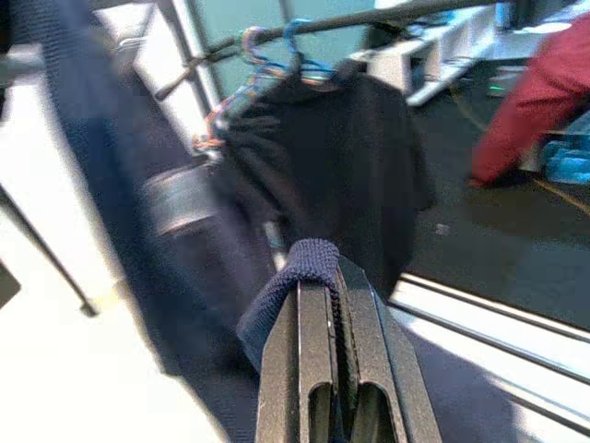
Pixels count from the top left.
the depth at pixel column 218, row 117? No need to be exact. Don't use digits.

six hundred fifty-four millimetres

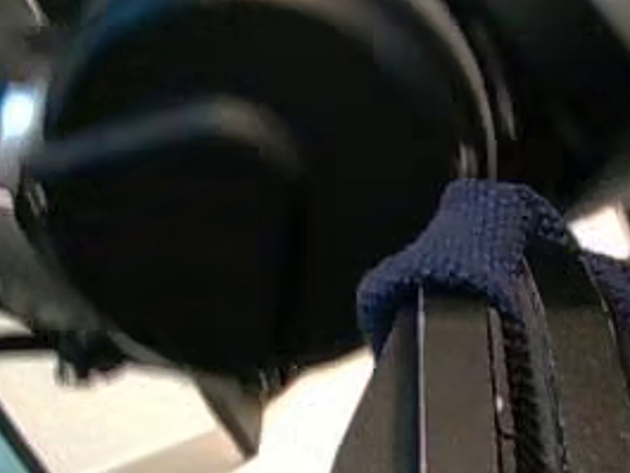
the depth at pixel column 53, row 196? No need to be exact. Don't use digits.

one hundred sixty-two millimetres

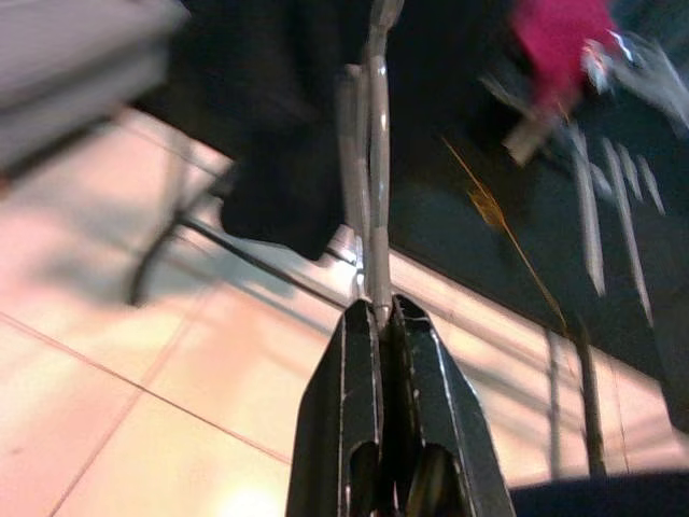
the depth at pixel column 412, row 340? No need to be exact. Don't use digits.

eighty millimetres

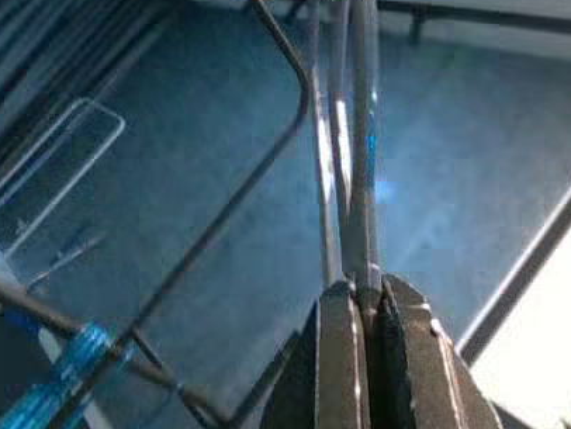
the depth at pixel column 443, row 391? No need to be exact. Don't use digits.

seventy-one millimetres

